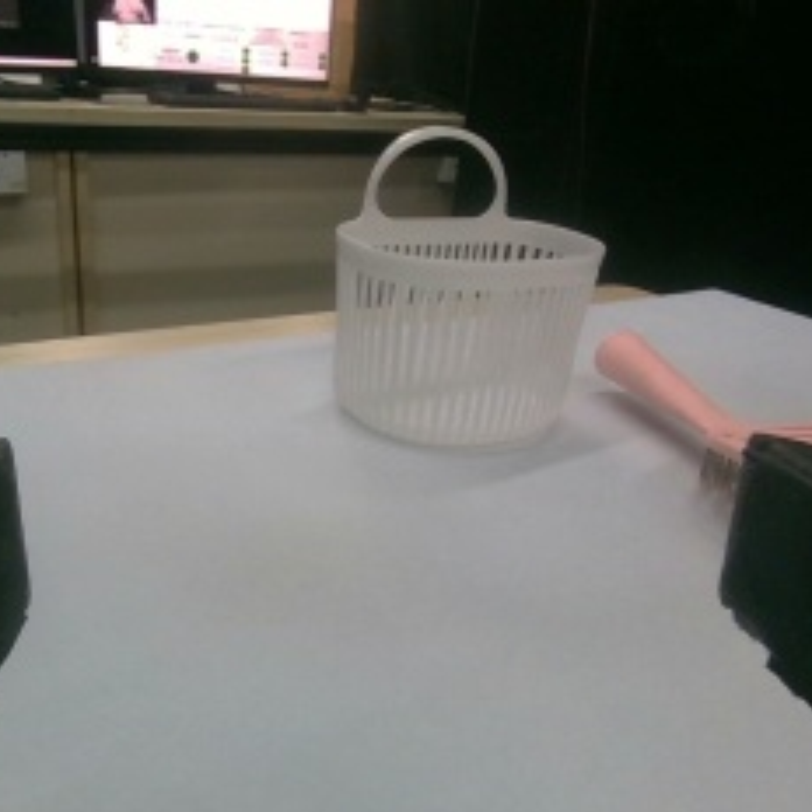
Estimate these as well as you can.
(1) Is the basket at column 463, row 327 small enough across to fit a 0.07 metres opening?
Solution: No
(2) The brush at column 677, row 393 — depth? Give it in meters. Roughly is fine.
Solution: 0.39 metres
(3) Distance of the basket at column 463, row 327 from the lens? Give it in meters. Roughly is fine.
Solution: 0.34 metres
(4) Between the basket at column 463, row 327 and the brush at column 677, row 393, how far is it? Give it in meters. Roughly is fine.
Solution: 0.14 metres
